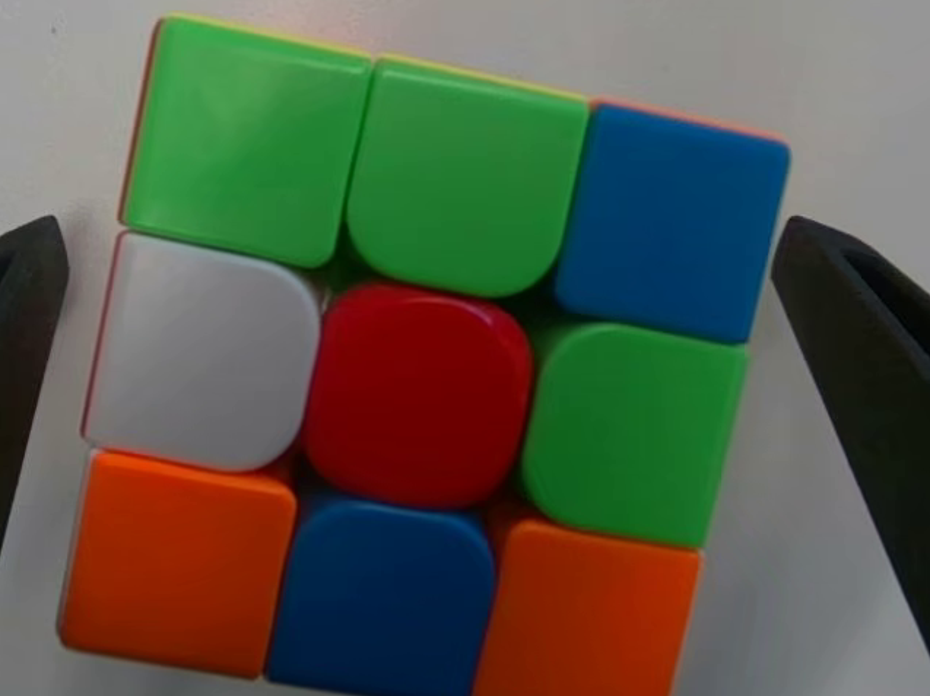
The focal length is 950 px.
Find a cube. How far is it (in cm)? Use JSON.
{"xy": [421, 368], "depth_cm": 8.1}
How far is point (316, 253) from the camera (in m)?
0.081
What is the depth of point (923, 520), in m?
0.090
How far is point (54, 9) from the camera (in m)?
0.133
